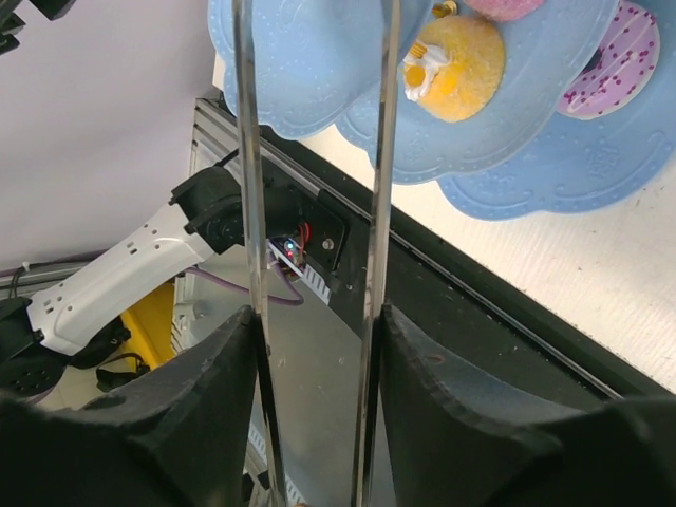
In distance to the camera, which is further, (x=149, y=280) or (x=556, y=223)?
(x=149, y=280)

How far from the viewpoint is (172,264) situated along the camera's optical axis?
0.49 meters

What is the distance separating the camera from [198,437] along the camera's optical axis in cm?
7.2

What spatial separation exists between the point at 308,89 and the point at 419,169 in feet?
0.31

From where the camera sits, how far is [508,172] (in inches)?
13.98

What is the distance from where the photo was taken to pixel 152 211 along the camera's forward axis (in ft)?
2.70

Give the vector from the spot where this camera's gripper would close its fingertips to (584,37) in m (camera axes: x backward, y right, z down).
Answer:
(-0.054, 0.115, -0.114)

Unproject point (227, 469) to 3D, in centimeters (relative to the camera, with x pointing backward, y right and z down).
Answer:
(-9.6, -2.4, 4.6)

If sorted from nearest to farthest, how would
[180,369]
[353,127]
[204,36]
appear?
1. [180,369]
2. [353,127]
3. [204,36]

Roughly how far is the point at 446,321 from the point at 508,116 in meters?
0.24

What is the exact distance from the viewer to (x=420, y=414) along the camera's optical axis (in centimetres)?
8.7

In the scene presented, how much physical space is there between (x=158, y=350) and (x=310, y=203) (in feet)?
7.91

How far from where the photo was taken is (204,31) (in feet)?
2.22

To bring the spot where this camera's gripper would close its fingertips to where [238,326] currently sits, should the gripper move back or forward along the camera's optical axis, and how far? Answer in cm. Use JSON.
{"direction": "back", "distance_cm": 3.2}

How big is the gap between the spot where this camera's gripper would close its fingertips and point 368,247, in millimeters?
355

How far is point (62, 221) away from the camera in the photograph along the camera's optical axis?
0.72 m

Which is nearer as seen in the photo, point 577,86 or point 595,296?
point 577,86

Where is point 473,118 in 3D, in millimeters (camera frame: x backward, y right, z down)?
(-259, 76, -75)

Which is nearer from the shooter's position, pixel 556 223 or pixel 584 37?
pixel 584 37

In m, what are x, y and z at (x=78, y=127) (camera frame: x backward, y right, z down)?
(-0.644, -0.376, -0.183)

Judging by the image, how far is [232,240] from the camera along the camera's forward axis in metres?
0.51

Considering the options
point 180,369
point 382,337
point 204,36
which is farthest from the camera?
point 204,36

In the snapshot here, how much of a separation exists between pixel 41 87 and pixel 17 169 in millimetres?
126

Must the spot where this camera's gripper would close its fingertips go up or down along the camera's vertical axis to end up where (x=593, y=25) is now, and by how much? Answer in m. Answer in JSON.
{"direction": "up", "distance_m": 0.116}

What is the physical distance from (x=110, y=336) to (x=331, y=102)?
3053 millimetres

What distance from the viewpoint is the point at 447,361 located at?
0.10 metres

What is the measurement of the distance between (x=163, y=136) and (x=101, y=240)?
21.7 centimetres
